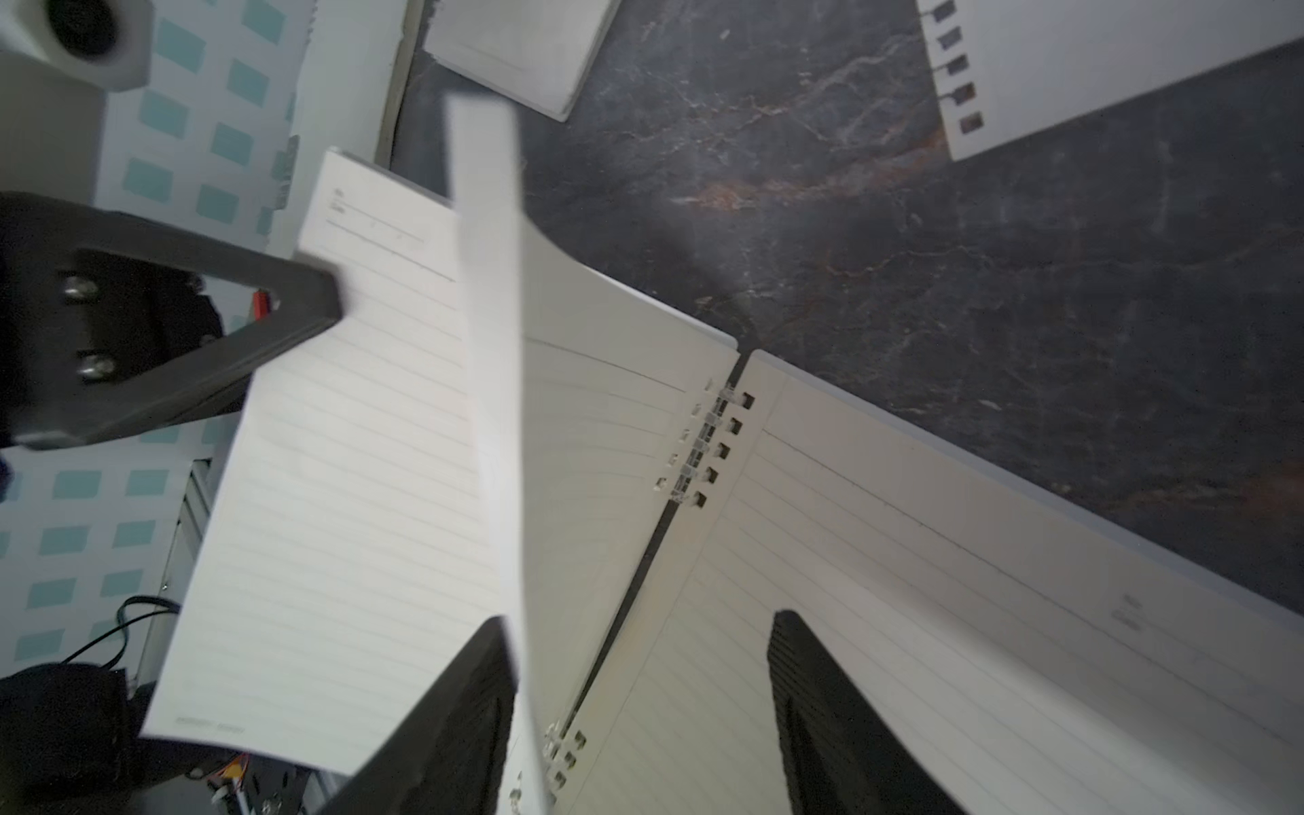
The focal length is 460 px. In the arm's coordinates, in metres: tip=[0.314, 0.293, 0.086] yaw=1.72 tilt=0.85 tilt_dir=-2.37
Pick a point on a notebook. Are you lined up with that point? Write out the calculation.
Notebook: at (1089, 689)
Spot straight below the gripper: (766, 593)
Error right in the picture ≈ 0.079 m
Error up in the picture ≈ -0.012 m
Picture right, in the arm's axes = (cos(yaw), sin(yaw)) = (cos(1.72), sin(1.72)) = (-0.149, 0.989)
Picture up, in the arm's axes = (-sin(yaw), cos(yaw)) = (-0.989, -0.149)
Move = error right × picture right + error up × picture up = 0.079 × (-0.149, 0.989) + (-0.012) × (-0.989, -0.149) = (0.000, 0.080) m
Target = tip + move = (0.314, 0.293) + (0.000, 0.080) = (0.314, 0.373) m
Distance to move = √(0.000² + 0.080²) = 0.080 m
Lined up (within 0.02 m)? 0.080 ≥ 0.02, so no
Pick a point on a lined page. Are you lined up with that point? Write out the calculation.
Lined page: at (341, 592)
Spot straight below the gripper: (766, 593)
Error right in the picture ≈ -0.148 m
Error up in the picture ≈ -0.006 m
Picture right, in the arm's axes = (cos(yaw), sin(yaw)) = (cos(1.72), sin(1.72)) = (-0.149, 0.989)
Picture up, in the arm's axes = (-sin(yaw), cos(yaw)) = (-0.989, -0.149)
Move = error right × picture right + error up × picture up = -0.148 × (-0.149, 0.989) + (-0.006) × (-0.989, -0.149) = (0.028, -0.145) m
Target = tip + move = (0.314, 0.293) + (0.028, -0.145) = (0.342, 0.148) m
Distance to move = √(0.028² + (-0.145)²) = 0.148 m
Lined up (within 0.02 m)? 0.148 ≥ 0.02, so no
